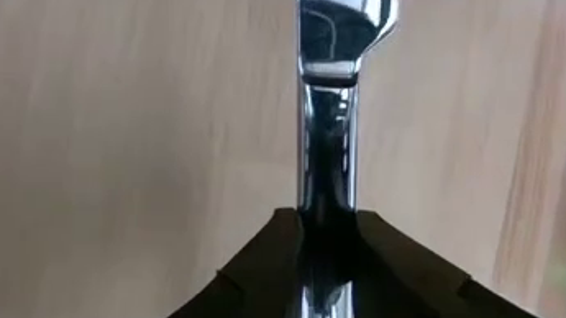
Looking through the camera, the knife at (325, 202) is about 97 mm away.
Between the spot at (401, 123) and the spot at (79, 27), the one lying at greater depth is the spot at (401, 123).
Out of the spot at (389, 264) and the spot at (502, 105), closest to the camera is the spot at (389, 264).
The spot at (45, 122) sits 88 mm from the camera.
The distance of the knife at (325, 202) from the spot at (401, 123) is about 64 mm.
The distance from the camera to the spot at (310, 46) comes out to 91 mm.
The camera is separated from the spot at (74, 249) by 95 mm.
